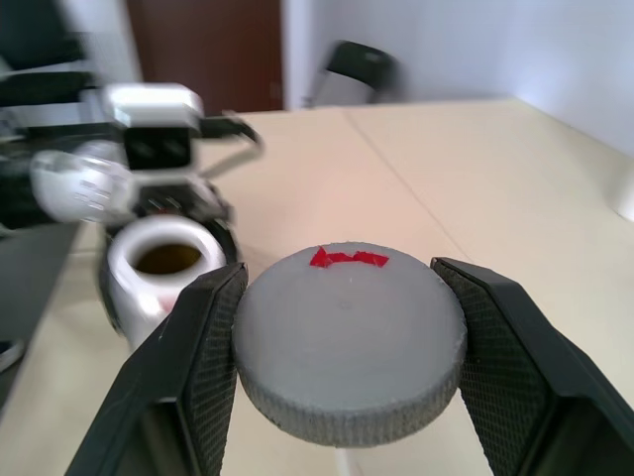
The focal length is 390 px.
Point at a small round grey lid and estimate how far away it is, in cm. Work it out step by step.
Location: (349, 347)
Opposite edges: (234, 344), (465, 344)
Apparent size = 465 − 234 = 231 px
Physical size ≈ 4.6 cm
Distance from the camera = focal length × physical size ÷ apparent size = 390 × 4.6 ÷ 231 = 7.8 cm
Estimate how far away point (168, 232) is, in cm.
19.0
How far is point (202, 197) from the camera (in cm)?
25.0
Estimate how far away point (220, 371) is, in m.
0.075
